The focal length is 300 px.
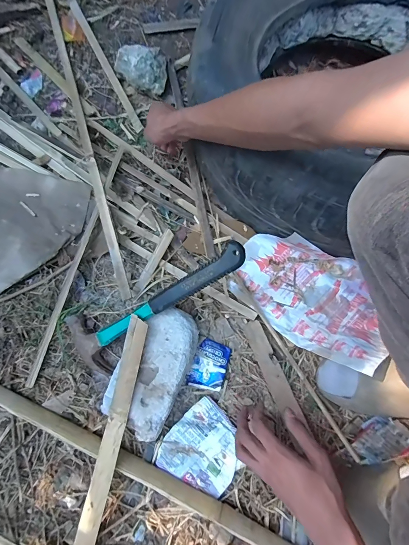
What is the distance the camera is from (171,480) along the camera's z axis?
0.45m

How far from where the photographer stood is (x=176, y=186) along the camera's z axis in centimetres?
64.7

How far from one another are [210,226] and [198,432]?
1.231 feet

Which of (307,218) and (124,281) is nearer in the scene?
(307,218)

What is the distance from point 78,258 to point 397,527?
0.60 m

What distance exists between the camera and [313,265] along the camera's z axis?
593 millimetres

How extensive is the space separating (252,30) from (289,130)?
38.5cm

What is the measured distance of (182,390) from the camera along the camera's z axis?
0.52 metres

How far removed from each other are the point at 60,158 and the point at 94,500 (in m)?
0.64

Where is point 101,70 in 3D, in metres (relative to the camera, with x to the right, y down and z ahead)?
(-0.241, -0.470, 0.671)

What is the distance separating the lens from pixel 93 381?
0.51 m

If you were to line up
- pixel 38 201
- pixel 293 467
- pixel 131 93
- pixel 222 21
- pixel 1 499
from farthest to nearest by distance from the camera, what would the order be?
pixel 131 93
pixel 38 201
pixel 222 21
pixel 1 499
pixel 293 467

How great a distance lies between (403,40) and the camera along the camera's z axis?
63.9cm

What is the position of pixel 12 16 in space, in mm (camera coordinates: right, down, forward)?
(-465, -617, 682)

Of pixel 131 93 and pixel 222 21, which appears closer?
pixel 222 21

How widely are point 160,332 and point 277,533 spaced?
339 mm

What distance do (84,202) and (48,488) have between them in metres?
0.51

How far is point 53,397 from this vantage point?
19.34 inches

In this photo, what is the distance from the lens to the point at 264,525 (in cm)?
44.6

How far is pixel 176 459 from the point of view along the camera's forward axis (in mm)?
472

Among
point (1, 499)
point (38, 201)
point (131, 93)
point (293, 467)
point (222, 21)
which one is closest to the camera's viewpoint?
point (293, 467)

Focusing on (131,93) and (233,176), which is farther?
(131,93)

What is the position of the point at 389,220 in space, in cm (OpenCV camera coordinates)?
(12.5, -3.6, 21.2)
